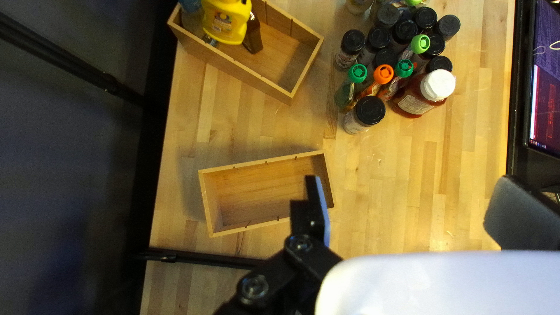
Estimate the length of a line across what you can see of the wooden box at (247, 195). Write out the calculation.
Physical span ≈ 26.3 cm
Endpoints: (203, 203), (329, 182)
Span in pixels = √((329 − 203)² + (203 − 182)²) = 128 px
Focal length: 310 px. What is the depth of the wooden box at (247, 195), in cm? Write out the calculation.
Depth = focal length × physical span ÷ span in pixels = 310 × 26.3 ÷ 128 = 63.7 cm
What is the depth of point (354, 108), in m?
0.580
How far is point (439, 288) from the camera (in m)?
0.071
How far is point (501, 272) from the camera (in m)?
0.074
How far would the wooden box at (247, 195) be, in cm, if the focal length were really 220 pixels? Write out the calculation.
Depth = focal length × physical span ÷ span in pixels = 220 × 26.3 ÷ 128 = 45.2 cm
